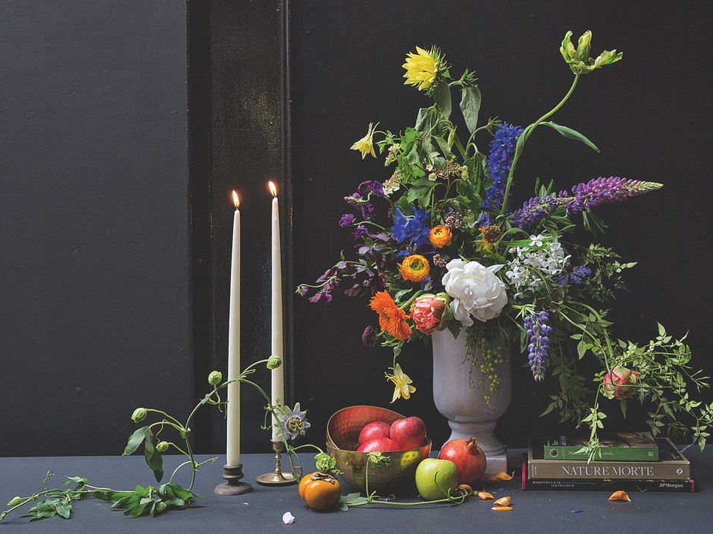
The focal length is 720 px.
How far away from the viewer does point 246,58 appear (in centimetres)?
130

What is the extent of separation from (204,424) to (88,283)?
326 millimetres

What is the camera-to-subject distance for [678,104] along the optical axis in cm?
125

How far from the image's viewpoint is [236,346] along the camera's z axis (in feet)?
3.20

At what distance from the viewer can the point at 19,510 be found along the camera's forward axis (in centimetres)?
96

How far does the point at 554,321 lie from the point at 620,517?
278 millimetres

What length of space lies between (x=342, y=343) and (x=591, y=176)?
0.53 m

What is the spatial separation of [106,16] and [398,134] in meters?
0.56

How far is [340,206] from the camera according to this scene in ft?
4.23

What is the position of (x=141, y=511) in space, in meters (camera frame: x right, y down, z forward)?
(-0.28, 0.32, 0.94)

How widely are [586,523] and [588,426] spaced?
35 centimetres

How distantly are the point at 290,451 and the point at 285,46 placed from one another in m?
0.72

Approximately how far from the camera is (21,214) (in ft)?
4.21

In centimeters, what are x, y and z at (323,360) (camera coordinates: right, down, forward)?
(-6, 17, 129)

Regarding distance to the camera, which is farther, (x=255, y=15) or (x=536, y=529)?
(x=255, y=15)

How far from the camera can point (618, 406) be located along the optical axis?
1270 mm

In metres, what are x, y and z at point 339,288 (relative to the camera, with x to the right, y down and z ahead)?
(-0.03, 0.04, 1.28)

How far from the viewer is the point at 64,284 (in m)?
1.29

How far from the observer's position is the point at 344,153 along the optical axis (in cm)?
129

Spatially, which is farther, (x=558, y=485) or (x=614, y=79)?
(x=614, y=79)

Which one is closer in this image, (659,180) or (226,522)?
(226,522)
